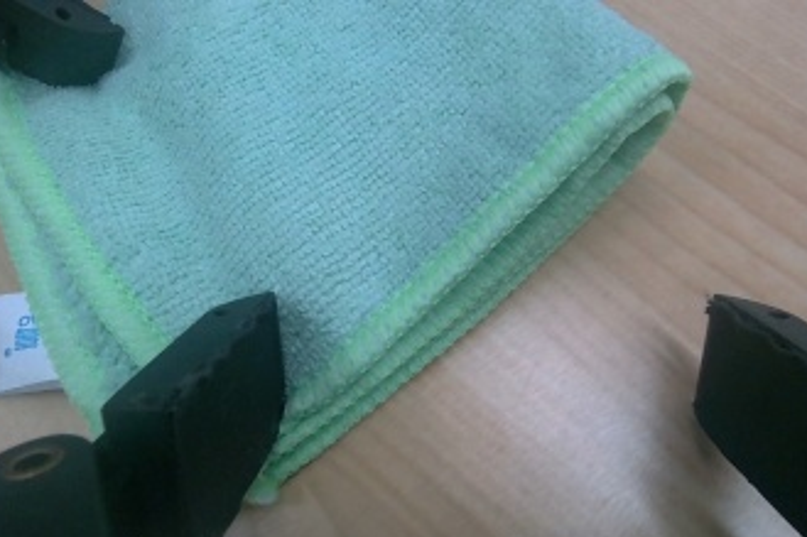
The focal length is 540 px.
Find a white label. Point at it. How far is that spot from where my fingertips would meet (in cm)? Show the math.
Where the fingertips would meet: pixel (487, 324), depth ≈ 11.2 cm
White label: pixel (13, 344), depth ≈ 10.5 cm
Forward = object depth − fingertip depth = 10.5 − 11.2 = -0.7 cm
Right of the fingertips ≈ -9.5 cm
Down from the fingertips ≈ 0.4 cm
Total distance = √(forward² + right² + down²) = √((-0.7)² + (-9.5)² + 0.4²) = 9.5 cm
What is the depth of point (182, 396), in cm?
6.1
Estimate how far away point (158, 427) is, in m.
0.06
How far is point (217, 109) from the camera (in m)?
0.11
